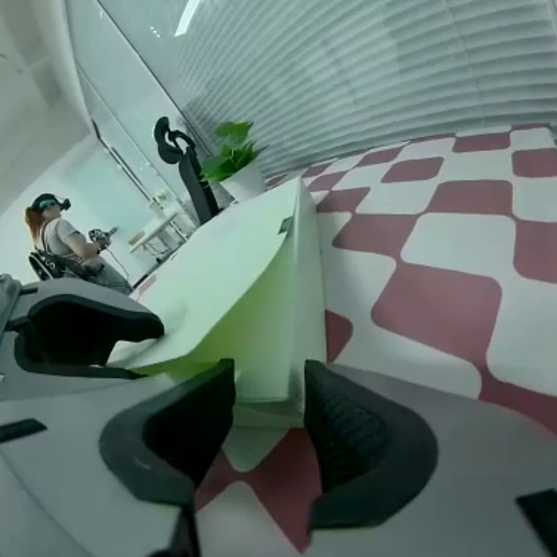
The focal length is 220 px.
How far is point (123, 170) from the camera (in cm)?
312.5
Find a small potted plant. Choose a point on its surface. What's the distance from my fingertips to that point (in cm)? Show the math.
Where the fingertips would meet: at (248, 355), depth ≈ 10.7 cm
Small potted plant: at (235, 169), depth ≈ 52.8 cm
Forward = object depth - fingertip depth = 52.8 - 10.7 = 42.1 cm
Right of the fingertips ≈ -5.8 cm
Down from the fingertips ≈ -25.3 cm
Distance = √(forward² + right² + down²) = √(42.1² + (-5.8)² + (-25.3)²) = 49.5 cm
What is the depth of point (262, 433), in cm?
12.8
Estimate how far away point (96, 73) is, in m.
1.124
